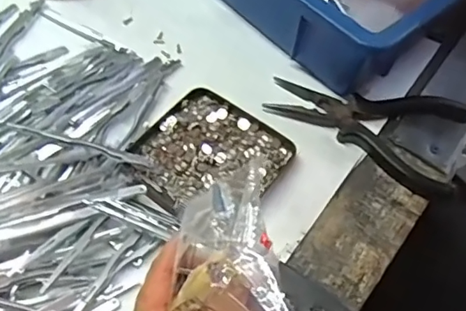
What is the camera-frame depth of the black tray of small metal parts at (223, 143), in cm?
37.5
